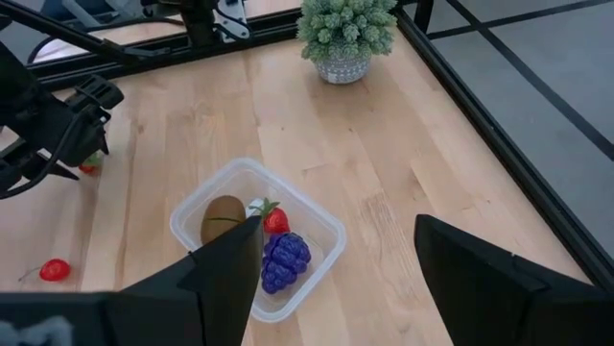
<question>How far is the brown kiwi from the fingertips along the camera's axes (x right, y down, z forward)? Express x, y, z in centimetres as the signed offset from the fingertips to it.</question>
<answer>(-10.3, 1.8, 23.5)</answer>
